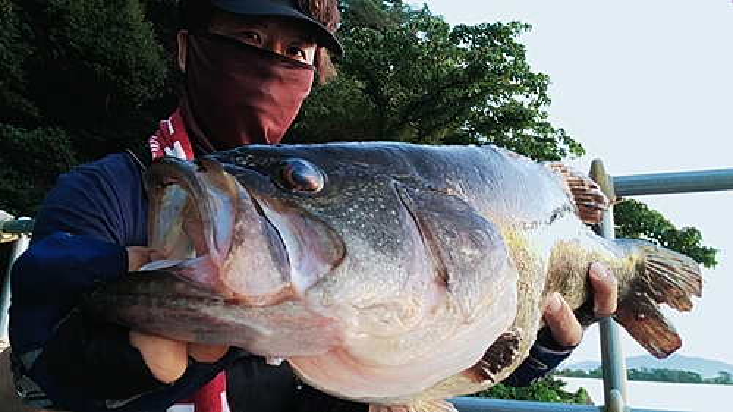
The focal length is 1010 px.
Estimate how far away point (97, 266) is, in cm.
88.1
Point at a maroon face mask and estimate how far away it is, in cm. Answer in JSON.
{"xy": [239, 93], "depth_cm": 124.1}
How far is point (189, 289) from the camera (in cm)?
78.0
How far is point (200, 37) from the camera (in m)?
1.26
